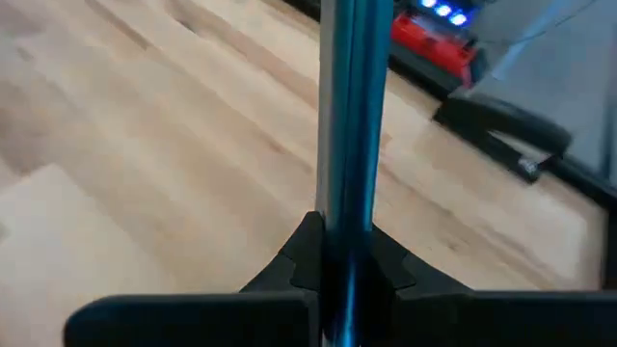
**Pick the nearer of the point at [419, 35] and the point at [610, 184].**
The point at [610, 184].

**In this picture, how far from the camera is the point at [133, 183]? Round it.**
23 cm.

**How much distance separates the camera from the point at [120, 65]? Round it.**
29 cm.

